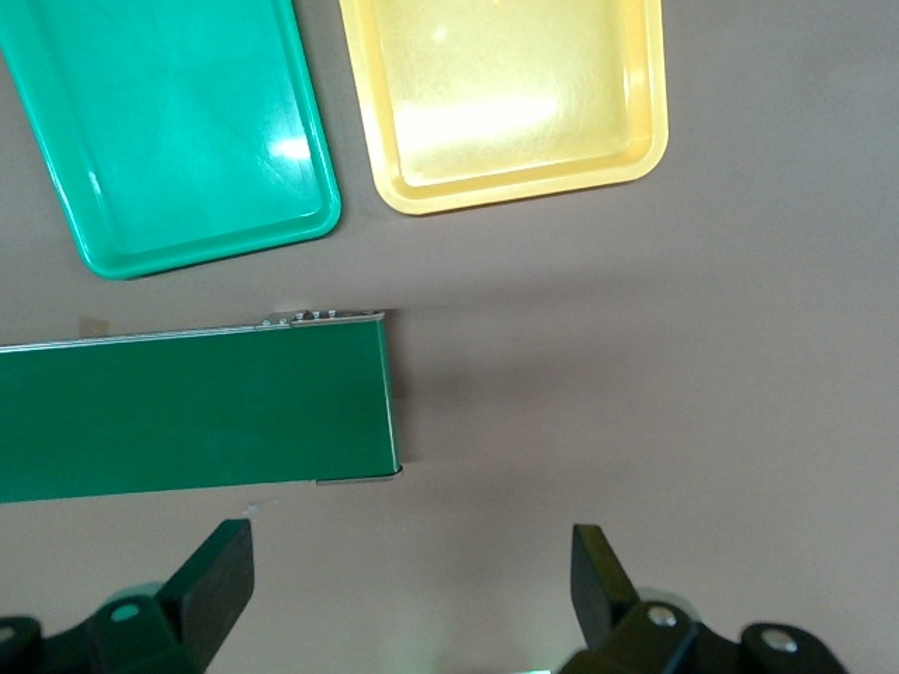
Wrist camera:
The yellow tray at [495, 98] - right of the hand or not? Reply YES or NO.
=> YES
In the gripper's frame of reference, is the yellow tray at [495, 98] up or down from the jaws' axis, and how much in millimeters?
=> 240 mm up
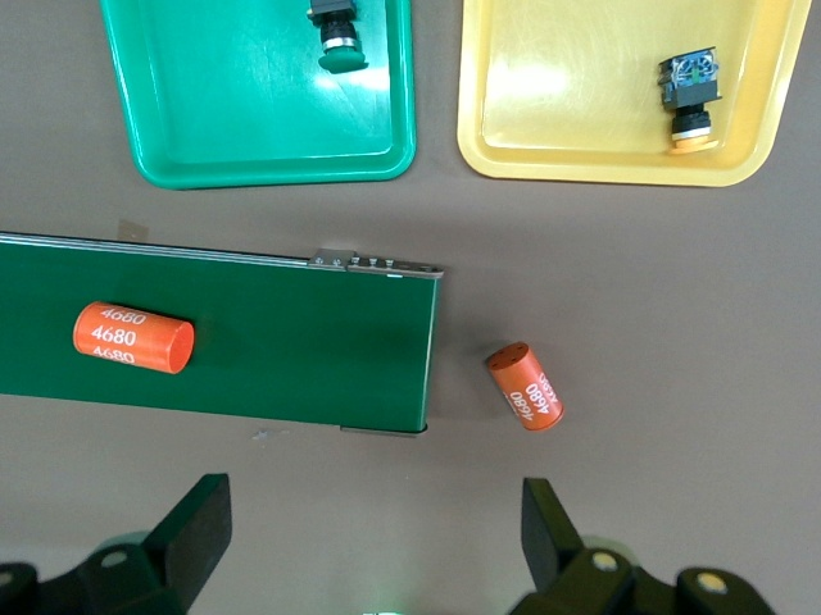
The yellow tray at [559, 95] - right of the hand or not? Reply YES or NO.
=> YES
In the gripper's frame of reference, is the orange cylinder at [118, 333] up or down from the jaws' axis, and how much in millimeters?
=> 10 mm up
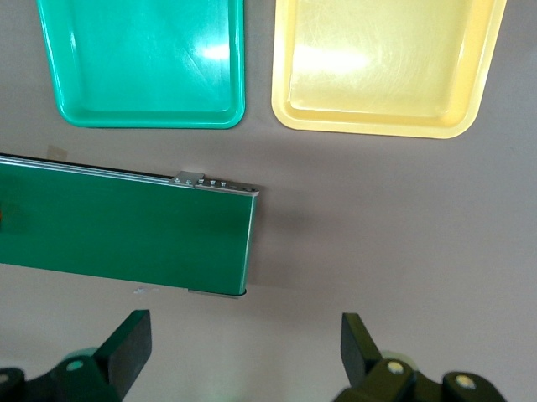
The yellow tray at [388, 67] - right of the hand or not? Reply YES or NO.
=> YES
In the gripper's frame of reference, is the yellow tray at [388, 67] up or down from the jaws' axis, and how much in millimeters?
=> 206 mm up
